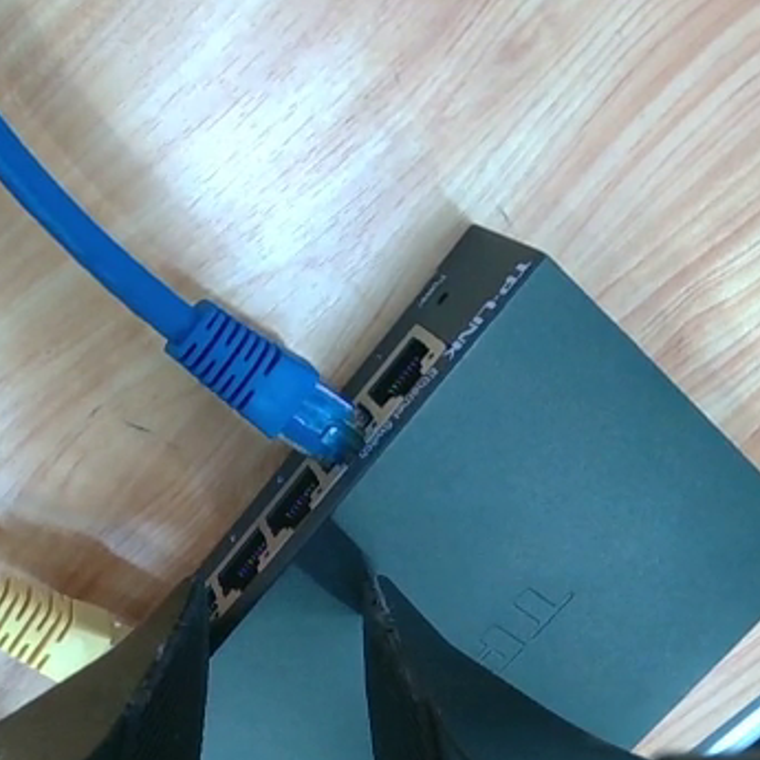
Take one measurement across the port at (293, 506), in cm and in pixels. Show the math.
Real span ≈ 1.2 cm
Endpoints: (274, 531), (318, 476)
Span in the image = sqrt((318 - 274)^2 + (531 - 476)^2) = 70 px
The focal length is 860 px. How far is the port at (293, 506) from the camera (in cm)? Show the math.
Depth = focal length * real span / span in the image = 860 * 1.2 / 70 = 14.7 cm
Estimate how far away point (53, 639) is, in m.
0.146
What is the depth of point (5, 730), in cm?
8.6
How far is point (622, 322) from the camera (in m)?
0.167
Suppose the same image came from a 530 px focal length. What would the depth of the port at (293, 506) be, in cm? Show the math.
Depth = focal length * real span / span in the image = 530 * 1.2 / 70 = 9.1 cm
